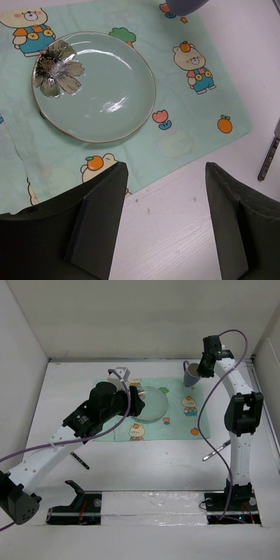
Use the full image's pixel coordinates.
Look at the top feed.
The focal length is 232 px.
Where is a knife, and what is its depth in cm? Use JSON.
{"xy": [274, 147], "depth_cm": 51.8}
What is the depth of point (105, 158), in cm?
38.2
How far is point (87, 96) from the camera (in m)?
0.389
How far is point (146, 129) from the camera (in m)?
0.420
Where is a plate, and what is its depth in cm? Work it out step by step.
Position in the image: (96, 85)
Endpoints: (36, 58), (149, 114)
Size in pixels = sqrt((149 - 36)^2 + (114 - 58)^2) = 126 px
Actual size: about 19.9 cm
Depth = focal length * actual size / size in pixels = 232 * 19.9 / 126 = 36.6 cm
